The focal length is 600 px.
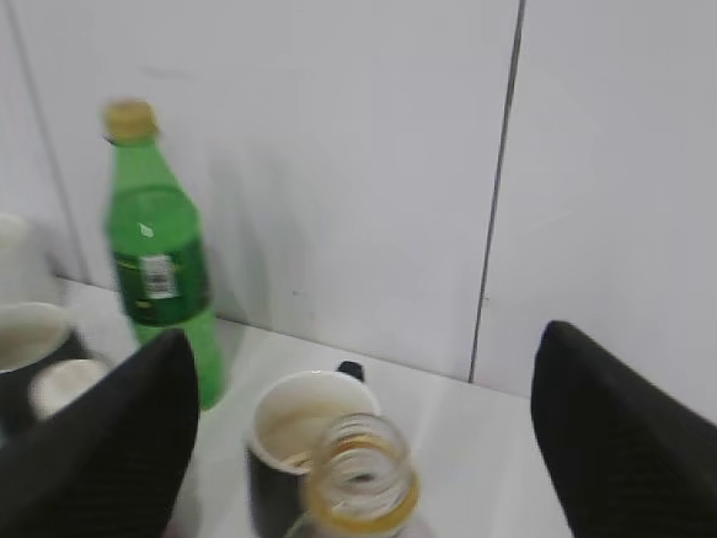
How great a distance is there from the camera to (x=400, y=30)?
14.58 inches

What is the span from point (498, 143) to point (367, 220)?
11.8cm

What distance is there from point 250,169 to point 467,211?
0.17 meters

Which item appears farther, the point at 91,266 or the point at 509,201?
the point at 91,266

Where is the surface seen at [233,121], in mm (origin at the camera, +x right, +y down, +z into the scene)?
(-94, -111, 453)

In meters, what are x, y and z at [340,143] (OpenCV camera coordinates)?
(-0.013, -0.090, 0.428)

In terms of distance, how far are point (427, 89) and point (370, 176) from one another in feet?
0.26

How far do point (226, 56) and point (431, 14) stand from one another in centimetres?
15.2

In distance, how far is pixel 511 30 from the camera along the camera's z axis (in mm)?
347

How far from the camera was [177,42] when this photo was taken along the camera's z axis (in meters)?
0.43

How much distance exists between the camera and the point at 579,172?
1.236ft

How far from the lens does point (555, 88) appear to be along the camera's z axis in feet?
1.17

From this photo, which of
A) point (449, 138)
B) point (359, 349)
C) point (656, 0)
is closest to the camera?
point (656, 0)

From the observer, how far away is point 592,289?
41.4 centimetres

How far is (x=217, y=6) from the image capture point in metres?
0.41

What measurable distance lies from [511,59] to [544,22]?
1.06 inches

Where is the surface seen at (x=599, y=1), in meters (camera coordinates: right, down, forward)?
(0.131, -0.145, 0.323)

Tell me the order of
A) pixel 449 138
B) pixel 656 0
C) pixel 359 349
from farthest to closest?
pixel 359 349 > pixel 449 138 > pixel 656 0

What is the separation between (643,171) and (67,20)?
42.7cm

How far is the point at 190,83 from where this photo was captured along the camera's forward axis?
1.474 ft

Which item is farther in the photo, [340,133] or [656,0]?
[340,133]

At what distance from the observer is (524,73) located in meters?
0.36
